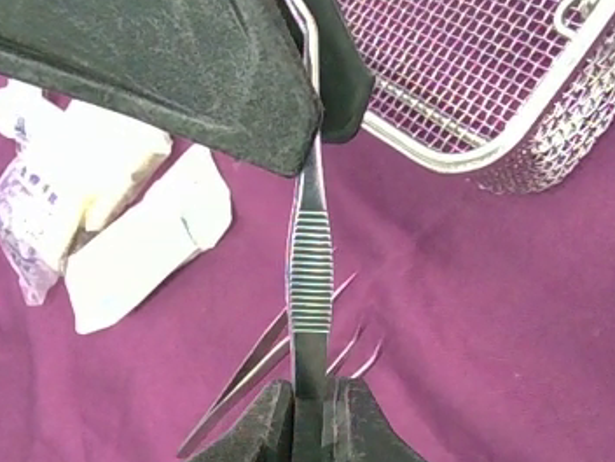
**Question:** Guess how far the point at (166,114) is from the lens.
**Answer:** 10.8 cm.

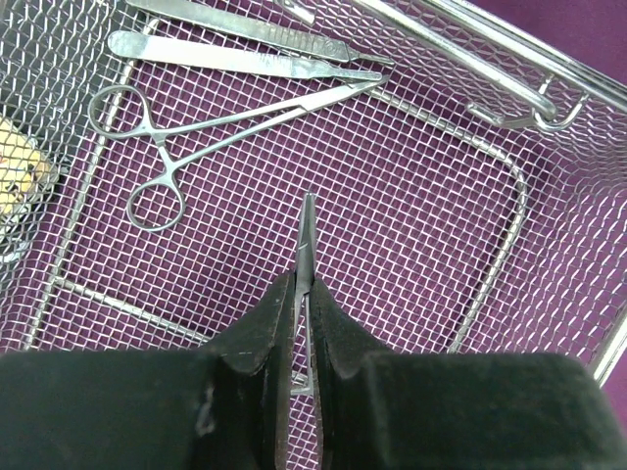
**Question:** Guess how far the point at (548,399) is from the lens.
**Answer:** 3.1 cm.

